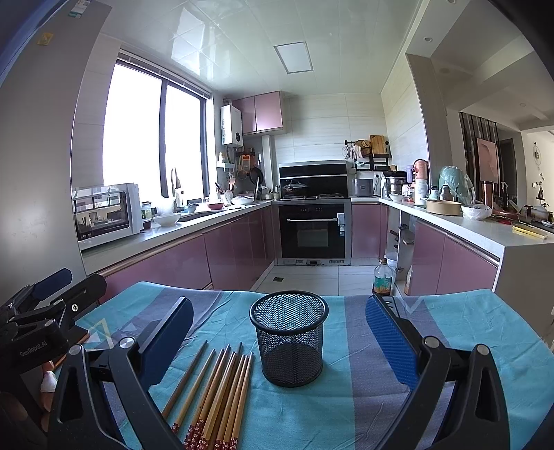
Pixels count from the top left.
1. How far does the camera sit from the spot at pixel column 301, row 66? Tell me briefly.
1.69 m or so.
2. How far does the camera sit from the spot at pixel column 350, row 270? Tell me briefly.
2.27 m or so.
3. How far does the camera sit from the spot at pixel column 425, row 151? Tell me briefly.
1.35 m or so.
